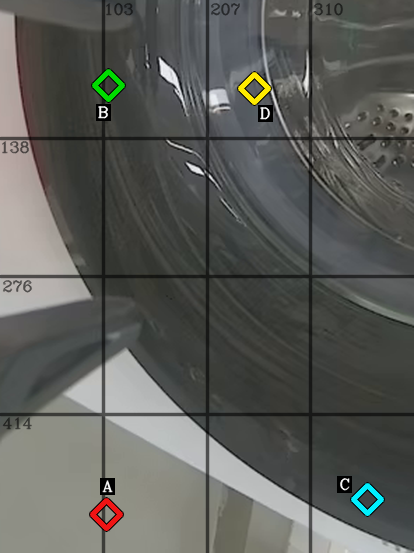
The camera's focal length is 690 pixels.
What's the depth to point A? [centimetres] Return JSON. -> {"value_cm": 116.7}
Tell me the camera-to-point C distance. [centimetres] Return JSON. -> {"value_cm": 34.1}
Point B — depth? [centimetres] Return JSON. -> {"value_cm": 38.9}
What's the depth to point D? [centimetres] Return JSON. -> {"value_cm": 39.6}
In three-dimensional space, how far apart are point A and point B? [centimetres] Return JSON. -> {"value_cm": 92.9}
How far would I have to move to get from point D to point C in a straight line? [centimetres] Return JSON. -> {"value_cm": 22.8}
